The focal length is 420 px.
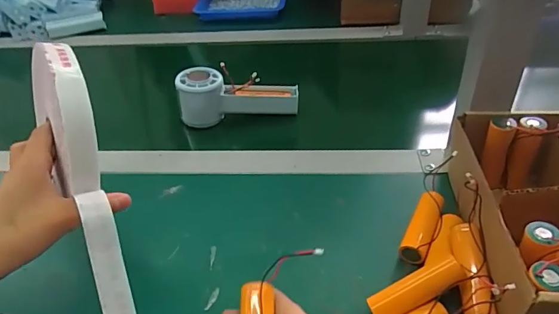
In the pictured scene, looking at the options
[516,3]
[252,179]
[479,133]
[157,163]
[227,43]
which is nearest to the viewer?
[516,3]

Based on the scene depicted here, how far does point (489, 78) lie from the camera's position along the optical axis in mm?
368

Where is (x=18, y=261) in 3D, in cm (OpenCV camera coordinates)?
(-17.2, 6.9, 27.6)

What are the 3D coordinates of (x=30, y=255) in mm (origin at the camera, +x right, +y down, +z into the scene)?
(-166, 66, 279)

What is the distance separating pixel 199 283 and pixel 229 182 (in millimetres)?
125

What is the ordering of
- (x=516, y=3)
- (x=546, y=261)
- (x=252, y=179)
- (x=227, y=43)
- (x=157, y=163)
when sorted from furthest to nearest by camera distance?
(x=227, y=43)
(x=157, y=163)
(x=252, y=179)
(x=516, y=3)
(x=546, y=261)

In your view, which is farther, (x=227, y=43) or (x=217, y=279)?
(x=227, y=43)

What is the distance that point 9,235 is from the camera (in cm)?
26.7

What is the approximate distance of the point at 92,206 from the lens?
0.955 ft

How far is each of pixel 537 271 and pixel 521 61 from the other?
18.3 cm

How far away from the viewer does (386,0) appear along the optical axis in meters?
0.708

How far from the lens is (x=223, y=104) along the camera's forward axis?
0.524 metres

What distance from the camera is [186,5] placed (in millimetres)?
831

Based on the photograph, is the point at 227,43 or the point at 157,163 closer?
the point at 157,163

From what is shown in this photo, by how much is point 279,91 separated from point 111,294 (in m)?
0.329

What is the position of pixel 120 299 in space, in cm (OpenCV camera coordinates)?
(-10.7, 9.6, 28.2)

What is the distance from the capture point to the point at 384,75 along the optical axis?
740mm

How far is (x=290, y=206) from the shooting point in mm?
412

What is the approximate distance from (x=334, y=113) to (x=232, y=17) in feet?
0.876

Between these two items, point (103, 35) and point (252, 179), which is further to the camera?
point (103, 35)

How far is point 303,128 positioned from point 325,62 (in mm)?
129

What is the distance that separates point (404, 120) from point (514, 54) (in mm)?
426

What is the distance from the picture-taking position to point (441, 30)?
2.319 feet
